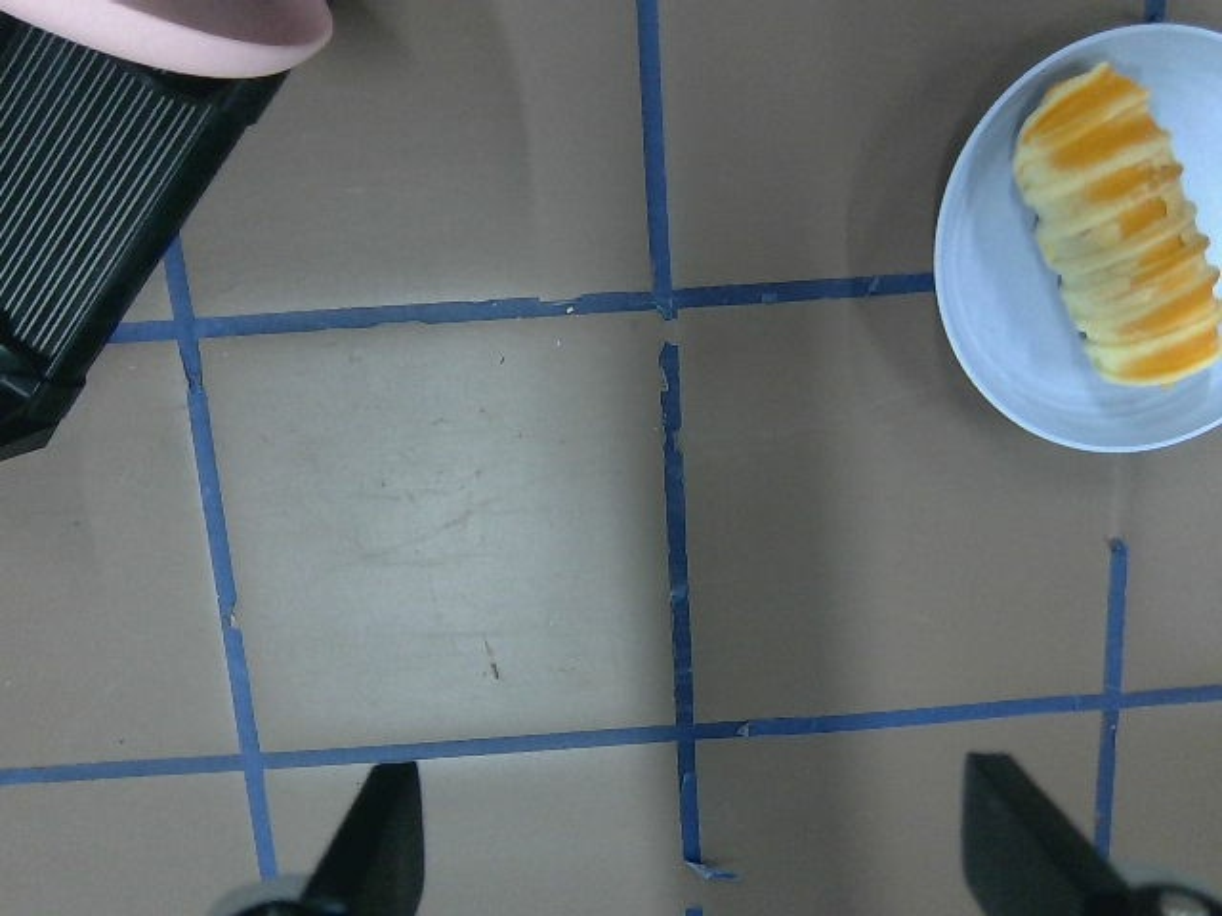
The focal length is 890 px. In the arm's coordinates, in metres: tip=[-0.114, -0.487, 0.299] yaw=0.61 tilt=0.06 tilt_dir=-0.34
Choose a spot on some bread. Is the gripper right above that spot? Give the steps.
Bread: pixel (1096, 170)
Spot straight below the gripper: (623, 476)
Gap right in the image ≈ 0.212 m
Gap up in the image ≈ 0.145 m
Image right, in the arm's axes = (cos(yaw), sin(yaw)) = (cos(0.61), sin(0.61)) = (0.820, 0.573)
Image up, in the arm's axes = (-sin(yaw), cos(yaw)) = (-0.573, 0.820)
Move = gap right * image right + gap up * image up = 0.212 * (0.820, 0.573) + 0.145 * (-0.573, 0.820) = (0.091, 0.240) m
Target = tip + move = (-0.114, -0.487) + (0.091, 0.240) = (-0.023, -0.247) m
Length of the move = sqrt(0.091^2 + 0.240^2) = 0.257 m
Lined up (within 0.02 m)? 0.257 >= 0.02, so no
